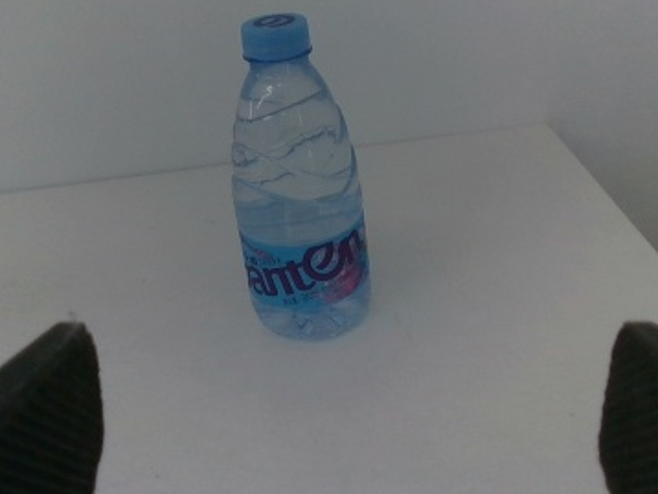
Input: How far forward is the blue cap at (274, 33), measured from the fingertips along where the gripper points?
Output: Around 27.1 cm
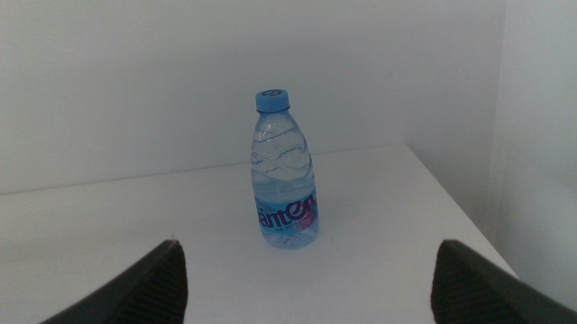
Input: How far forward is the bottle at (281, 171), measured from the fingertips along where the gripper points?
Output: Around 26.7 cm
